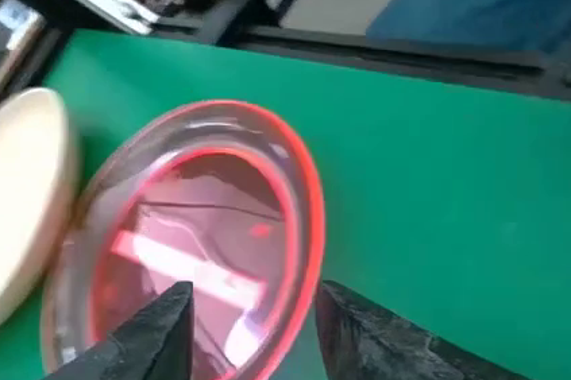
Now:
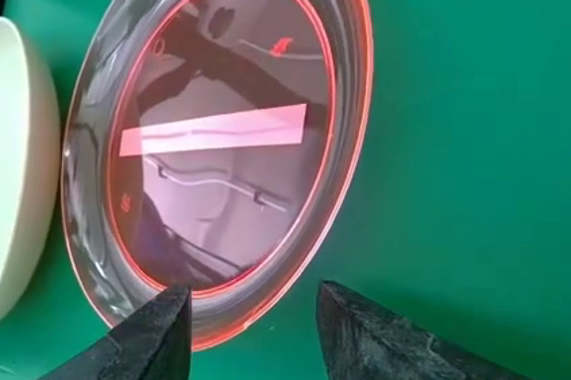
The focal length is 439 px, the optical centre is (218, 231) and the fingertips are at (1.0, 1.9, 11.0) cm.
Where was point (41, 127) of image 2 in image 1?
[58, 200]
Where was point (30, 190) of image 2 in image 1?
[33, 255]
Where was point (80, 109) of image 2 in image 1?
[90, 213]
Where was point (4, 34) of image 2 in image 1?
[47, 103]
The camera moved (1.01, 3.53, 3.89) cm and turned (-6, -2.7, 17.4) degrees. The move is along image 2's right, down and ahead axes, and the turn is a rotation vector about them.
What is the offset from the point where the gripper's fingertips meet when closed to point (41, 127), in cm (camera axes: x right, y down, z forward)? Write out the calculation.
Match in image 1: (58, 200)
Lens distortion: small
With the camera's turn undone = (58, 200) rotated by (6, 2.7, -17.4) degrees = (71, 201)
Parallax in y = 201 - 127 = 74 px
Pixels from centre = 201 - 231 = -30 px
Depth = (focal length × move down - pixels from centre × move ahead) / parallax = (439 × 3.53 - (-30) × 3.89) / 74 = (1549.67 - (-116.7)) / 74 = 1666.37 / 74 = 22.5 cm
Right of the camera = (x - centre x) × depth / focal length = (41 - 218) × 22.5 / 439 = -9.1 cm
Down from the camera = (y - centre y) × depth / focal length = (127 - 231) × 22.5 / 439 = -5.3 cm
Offset = (right, down, depth) - fingertips = (-9.1, -5.3, 22.5) - (1.0, 1.9, 11.0) = (-10.1, -7.2, 11.5) cm
Would the fingertips close on that exact spot? no
